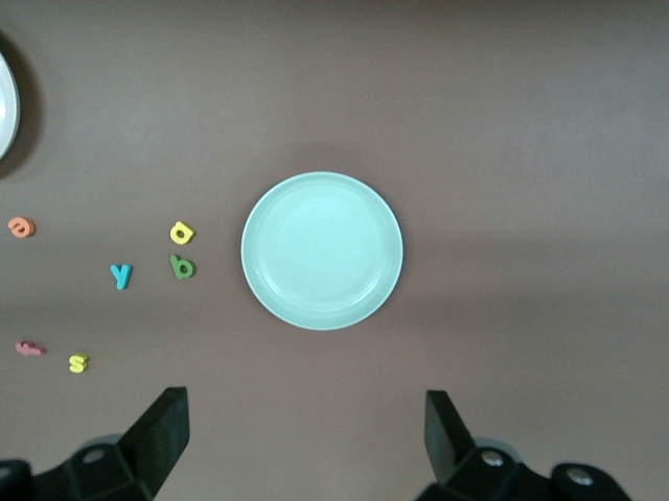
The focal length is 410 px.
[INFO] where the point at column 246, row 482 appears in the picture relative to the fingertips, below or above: below
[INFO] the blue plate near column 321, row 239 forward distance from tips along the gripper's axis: 35.8 cm
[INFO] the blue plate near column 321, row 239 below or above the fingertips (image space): above
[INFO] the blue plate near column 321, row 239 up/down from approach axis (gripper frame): 3.5 cm up
